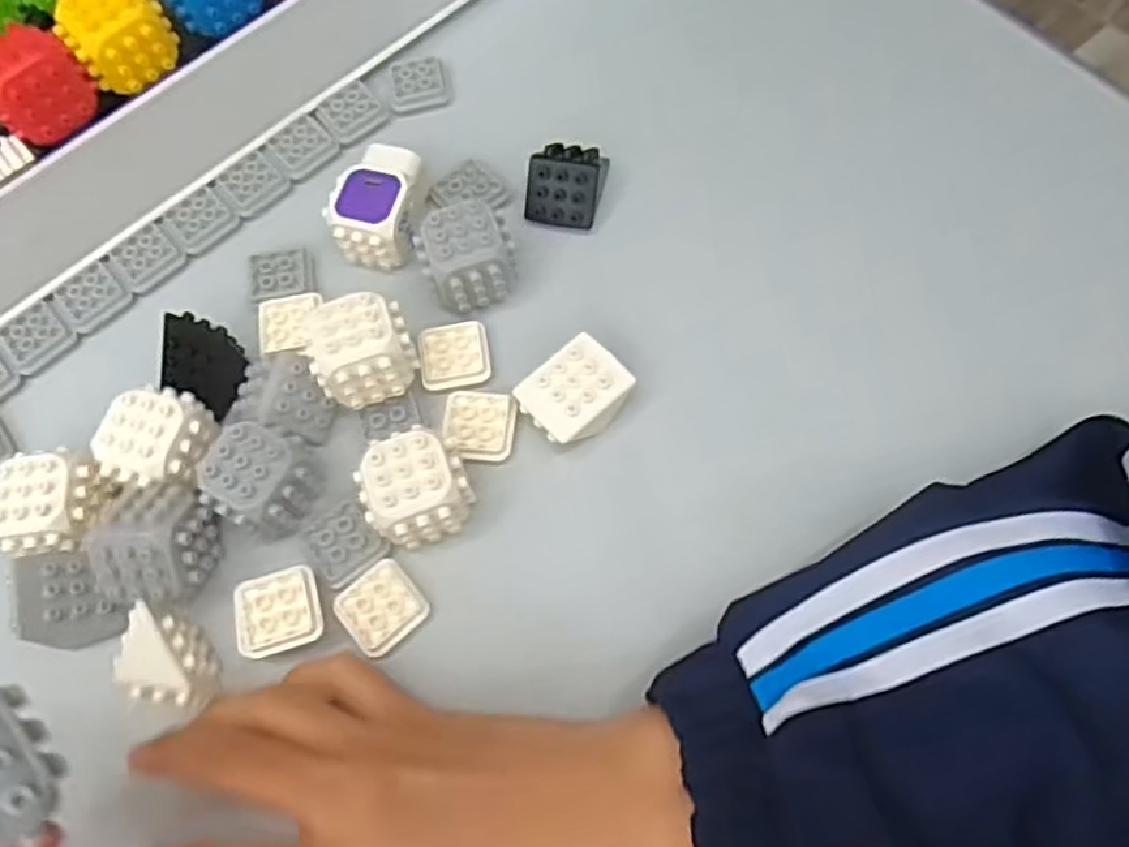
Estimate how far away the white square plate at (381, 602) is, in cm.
31.0
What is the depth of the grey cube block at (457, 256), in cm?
34.9
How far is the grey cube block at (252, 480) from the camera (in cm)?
31.8
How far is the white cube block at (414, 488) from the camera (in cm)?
31.2
